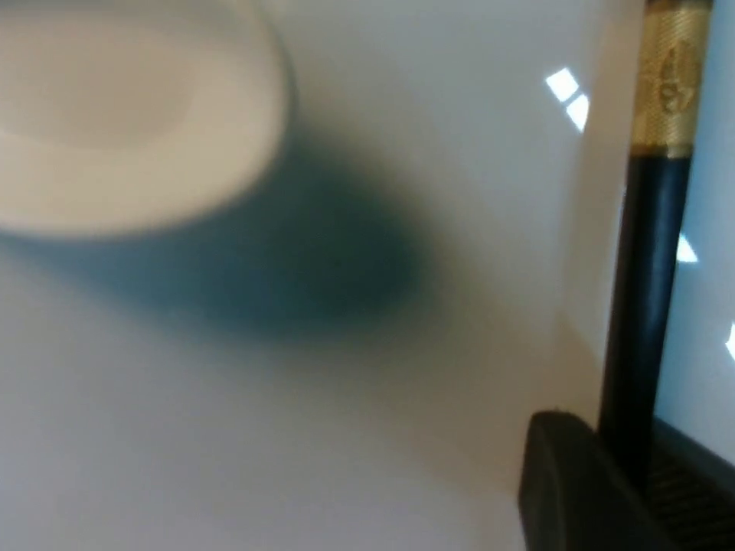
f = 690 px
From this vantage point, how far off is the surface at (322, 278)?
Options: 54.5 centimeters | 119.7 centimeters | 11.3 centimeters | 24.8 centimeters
11.3 centimeters
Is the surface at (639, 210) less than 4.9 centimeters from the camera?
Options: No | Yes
No
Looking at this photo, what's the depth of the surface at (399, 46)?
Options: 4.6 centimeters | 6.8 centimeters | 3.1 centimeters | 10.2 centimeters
10.2 centimeters
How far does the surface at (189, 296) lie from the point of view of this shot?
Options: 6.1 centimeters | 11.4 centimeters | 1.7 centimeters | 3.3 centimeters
11.4 centimeters
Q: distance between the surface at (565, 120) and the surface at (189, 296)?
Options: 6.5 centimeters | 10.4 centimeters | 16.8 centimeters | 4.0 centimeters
6.5 centimeters
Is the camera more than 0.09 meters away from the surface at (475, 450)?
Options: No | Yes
Yes
